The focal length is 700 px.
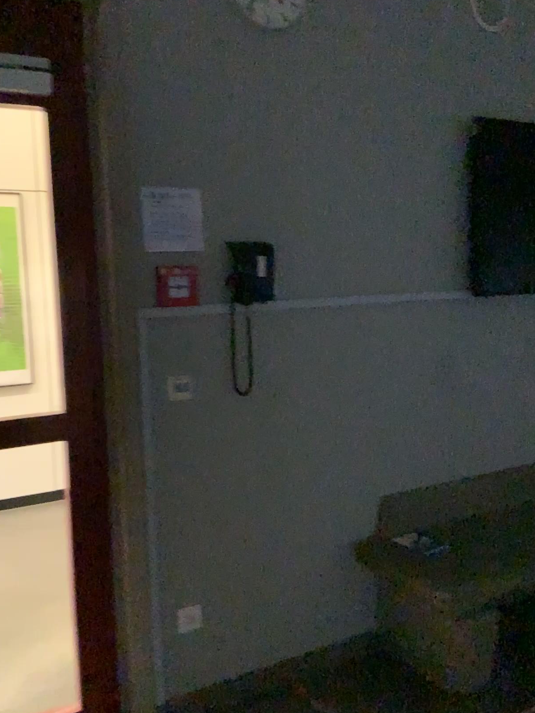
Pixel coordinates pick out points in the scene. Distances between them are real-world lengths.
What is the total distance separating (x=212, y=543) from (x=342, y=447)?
63 centimetres

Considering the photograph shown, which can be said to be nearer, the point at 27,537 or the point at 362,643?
the point at 362,643

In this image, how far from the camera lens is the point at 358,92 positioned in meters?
2.68

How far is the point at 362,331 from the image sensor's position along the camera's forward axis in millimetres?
2781

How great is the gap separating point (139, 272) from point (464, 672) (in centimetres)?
181

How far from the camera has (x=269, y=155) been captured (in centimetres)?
250

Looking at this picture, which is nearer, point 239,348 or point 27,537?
point 239,348

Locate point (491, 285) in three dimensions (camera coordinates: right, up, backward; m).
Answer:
(0.96, 0.31, -3.03)

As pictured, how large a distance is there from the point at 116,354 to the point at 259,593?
1048mm

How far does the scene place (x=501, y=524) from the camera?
2860 millimetres

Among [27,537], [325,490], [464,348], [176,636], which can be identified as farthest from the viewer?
[27,537]

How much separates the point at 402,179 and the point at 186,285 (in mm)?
1041

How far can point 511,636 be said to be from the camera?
289 centimetres

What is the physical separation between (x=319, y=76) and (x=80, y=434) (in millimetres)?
1544

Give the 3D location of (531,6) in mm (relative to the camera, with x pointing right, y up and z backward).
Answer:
(1164, 1545, -3099)

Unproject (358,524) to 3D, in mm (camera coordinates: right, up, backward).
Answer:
(366, -670, -2851)

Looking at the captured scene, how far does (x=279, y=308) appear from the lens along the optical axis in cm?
258

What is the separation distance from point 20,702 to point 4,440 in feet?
3.52

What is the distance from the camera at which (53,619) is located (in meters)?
3.21

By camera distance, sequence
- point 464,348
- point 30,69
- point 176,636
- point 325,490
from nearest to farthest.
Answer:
point 30,69 < point 176,636 < point 325,490 < point 464,348

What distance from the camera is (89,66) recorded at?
2188 millimetres

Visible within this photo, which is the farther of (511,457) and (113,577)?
(511,457)

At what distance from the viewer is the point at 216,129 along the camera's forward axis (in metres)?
2.39
